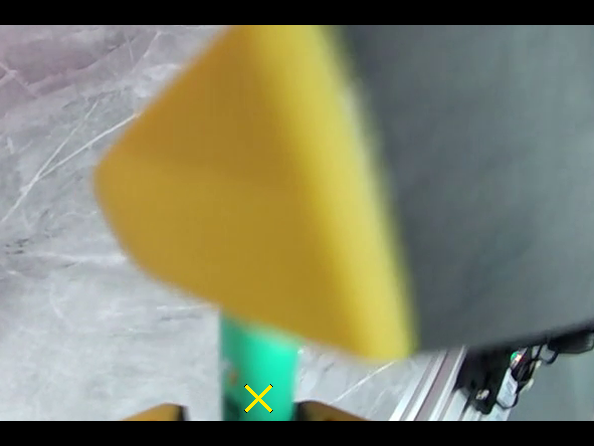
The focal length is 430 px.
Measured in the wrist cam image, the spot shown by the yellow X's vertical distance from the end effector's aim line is 0.023 m up.
